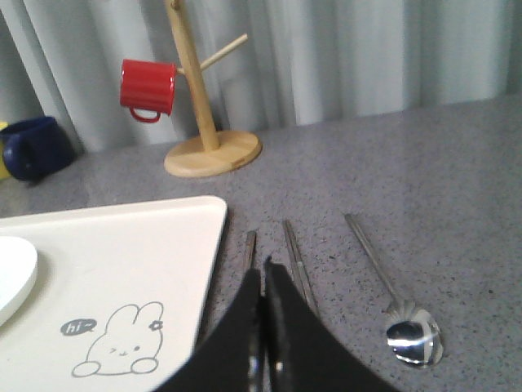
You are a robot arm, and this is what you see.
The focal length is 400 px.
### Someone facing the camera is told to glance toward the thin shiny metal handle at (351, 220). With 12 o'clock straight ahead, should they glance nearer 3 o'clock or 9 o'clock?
9 o'clock

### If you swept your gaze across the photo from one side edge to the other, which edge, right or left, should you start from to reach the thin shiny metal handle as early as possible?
Right

